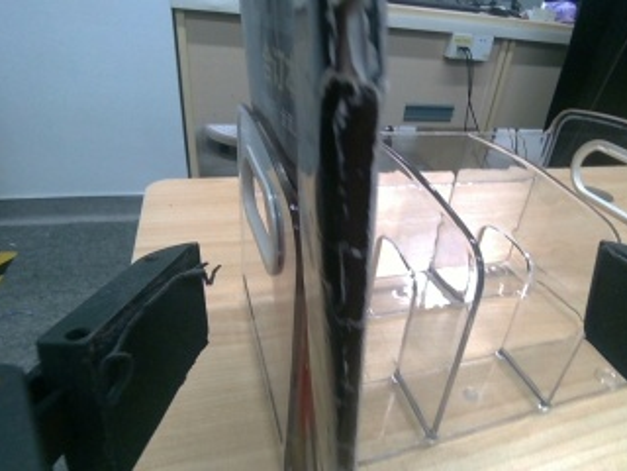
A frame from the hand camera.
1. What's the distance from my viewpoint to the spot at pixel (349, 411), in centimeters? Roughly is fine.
approx. 8 cm
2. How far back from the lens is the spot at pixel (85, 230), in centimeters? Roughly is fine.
approx. 152 cm
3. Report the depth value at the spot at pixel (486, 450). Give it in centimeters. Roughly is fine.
approx. 22 cm
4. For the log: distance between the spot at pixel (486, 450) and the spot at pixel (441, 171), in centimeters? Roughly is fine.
approx. 18 cm
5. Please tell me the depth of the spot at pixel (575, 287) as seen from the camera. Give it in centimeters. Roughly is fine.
approx. 35 cm
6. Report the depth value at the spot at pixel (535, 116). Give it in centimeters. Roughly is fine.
approx. 175 cm
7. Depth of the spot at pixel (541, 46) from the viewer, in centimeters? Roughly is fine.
approx. 159 cm
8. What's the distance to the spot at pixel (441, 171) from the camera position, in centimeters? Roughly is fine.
approx. 31 cm
